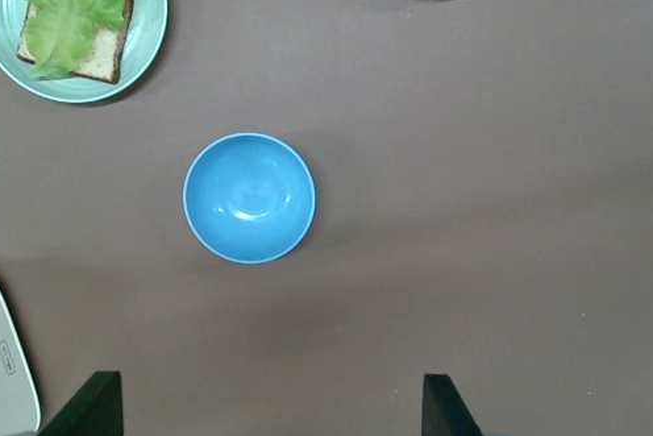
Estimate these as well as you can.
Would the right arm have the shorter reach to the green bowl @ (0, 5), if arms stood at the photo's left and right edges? no
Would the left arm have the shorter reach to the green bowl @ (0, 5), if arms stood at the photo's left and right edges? yes
